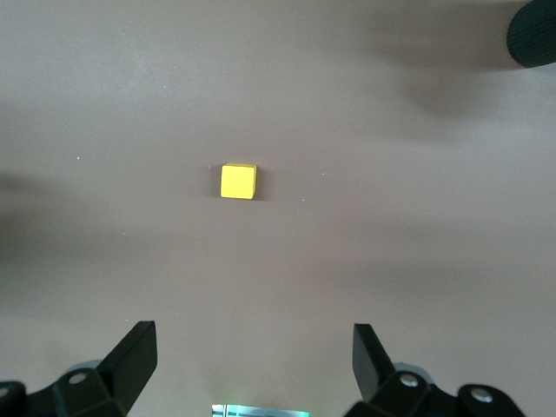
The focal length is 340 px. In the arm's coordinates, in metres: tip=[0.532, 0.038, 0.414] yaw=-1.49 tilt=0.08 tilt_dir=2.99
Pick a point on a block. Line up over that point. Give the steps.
Block: pixel (238, 175)
Where the gripper would land: (275, 196)
Gap right in the image ≈ -0.056 m
Gap up in the image ≈ 0.042 m
Image right, in the arm's axes = (cos(yaw), sin(yaw)) = (cos(-1.49), sin(-1.49)) = (0.081, -0.997)
Image up, in the arm's axes = (-sin(yaw), cos(yaw)) = (0.997, 0.081)
Move = gap right × image right + gap up × image up = -0.056 × (0.081, -0.997) + 0.042 × (0.997, 0.081) = (0.037, 0.059) m
Goal = tip + move = (0.532, 0.038) + (0.037, 0.059) = (0.569, 0.097) m
Length of the move = √(0.037² + 0.059²) = 0.070 m
Lined up before the move (within 0.02 m)? 0.070 ≥ 0.02, so no
